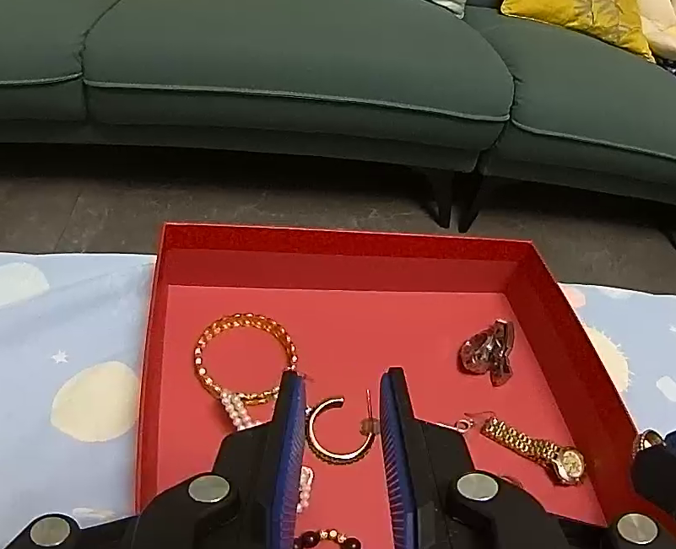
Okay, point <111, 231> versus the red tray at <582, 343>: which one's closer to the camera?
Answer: the red tray at <582, 343>
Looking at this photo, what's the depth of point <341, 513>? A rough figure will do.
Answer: 231 mm
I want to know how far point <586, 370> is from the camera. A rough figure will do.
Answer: 275 mm
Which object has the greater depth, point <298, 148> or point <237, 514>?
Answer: point <298, 148>
